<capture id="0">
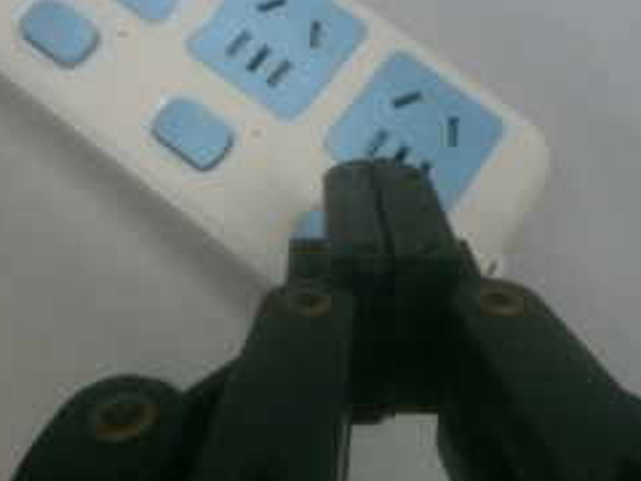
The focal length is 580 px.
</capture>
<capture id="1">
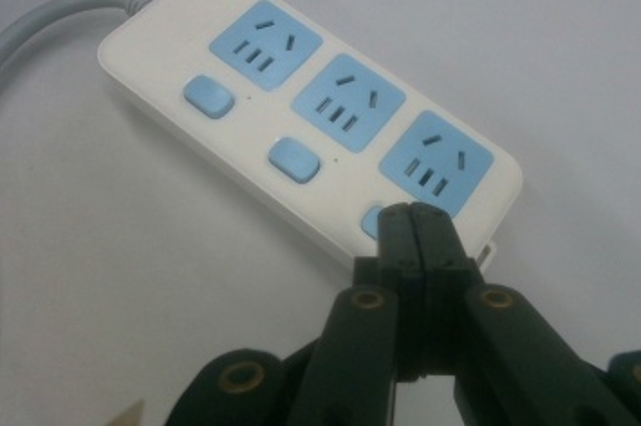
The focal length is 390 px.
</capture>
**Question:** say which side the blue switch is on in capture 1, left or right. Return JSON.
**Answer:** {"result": "left"}

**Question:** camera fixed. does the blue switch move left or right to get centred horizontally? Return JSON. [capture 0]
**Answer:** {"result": "right"}

